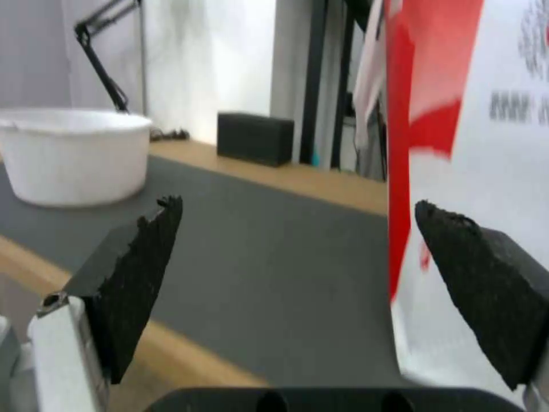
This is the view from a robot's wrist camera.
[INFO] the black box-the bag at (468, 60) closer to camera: the bag
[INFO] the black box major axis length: 22.3 cm
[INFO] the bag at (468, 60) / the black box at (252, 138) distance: 63.7 cm
